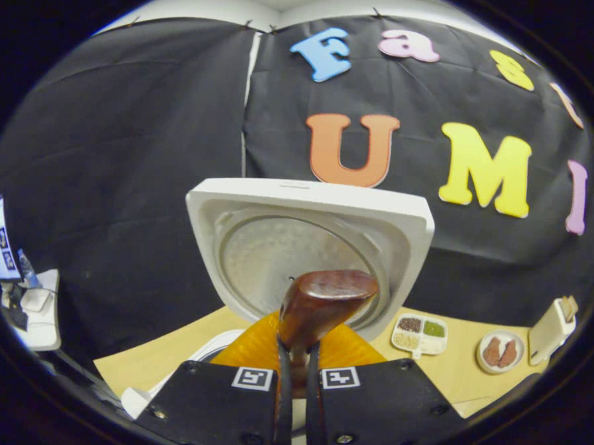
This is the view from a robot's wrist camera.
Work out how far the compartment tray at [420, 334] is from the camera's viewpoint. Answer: 41.1 cm
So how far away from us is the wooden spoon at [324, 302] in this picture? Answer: 6.7 cm
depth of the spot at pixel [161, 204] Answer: 72.6 cm
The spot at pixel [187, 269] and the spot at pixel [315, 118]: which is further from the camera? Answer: the spot at pixel [187, 269]
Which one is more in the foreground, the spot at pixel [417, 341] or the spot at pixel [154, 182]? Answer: the spot at pixel [417, 341]
